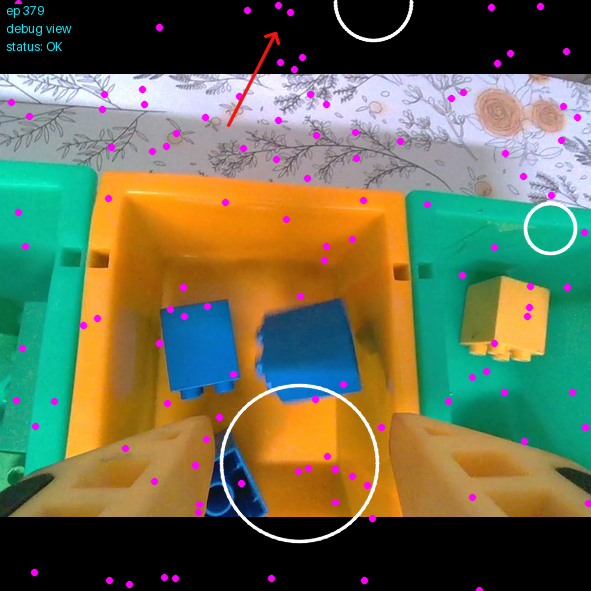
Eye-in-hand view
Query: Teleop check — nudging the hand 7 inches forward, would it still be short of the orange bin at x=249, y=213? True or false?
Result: false
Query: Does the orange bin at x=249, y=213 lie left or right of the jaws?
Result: left
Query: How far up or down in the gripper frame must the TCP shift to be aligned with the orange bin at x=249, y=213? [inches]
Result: 1.6 inches up
